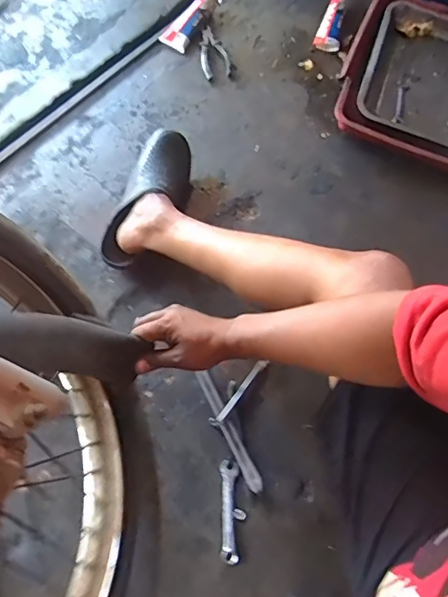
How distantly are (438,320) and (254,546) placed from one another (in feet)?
1.59

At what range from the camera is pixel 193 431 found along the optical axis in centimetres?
76.8

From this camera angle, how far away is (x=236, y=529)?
70.5 cm

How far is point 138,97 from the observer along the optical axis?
99.2 cm

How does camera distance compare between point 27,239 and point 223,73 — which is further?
point 223,73

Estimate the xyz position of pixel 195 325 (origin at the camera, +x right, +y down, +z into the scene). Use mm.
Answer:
(-34, 32, 551)

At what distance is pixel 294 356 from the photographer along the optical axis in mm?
495

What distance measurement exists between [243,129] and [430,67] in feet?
1.52

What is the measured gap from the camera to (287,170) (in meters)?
0.94

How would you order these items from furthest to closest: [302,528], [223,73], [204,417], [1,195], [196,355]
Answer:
1. [223,73]
2. [1,195]
3. [204,417]
4. [302,528]
5. [196,355]

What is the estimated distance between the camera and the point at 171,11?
1.06 metres

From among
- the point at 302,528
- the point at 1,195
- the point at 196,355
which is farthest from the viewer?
the point at 1,195

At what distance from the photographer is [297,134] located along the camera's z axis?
0.98 m

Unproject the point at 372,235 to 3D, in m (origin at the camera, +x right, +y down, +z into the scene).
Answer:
(0.292, -0.124, 0.912)

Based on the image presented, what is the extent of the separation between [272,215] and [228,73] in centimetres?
37.1

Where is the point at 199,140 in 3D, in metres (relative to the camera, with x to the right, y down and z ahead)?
(-0.049, -0.323, 0.941)

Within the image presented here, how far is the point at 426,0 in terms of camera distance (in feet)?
3.56

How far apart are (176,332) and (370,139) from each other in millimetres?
633

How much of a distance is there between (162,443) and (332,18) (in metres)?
1.01

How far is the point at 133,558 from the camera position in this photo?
1.695ft

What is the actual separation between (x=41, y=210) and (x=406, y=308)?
0.72 meters

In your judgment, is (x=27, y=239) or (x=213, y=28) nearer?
(x=27, y=239)

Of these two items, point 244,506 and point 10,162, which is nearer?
point 244,506
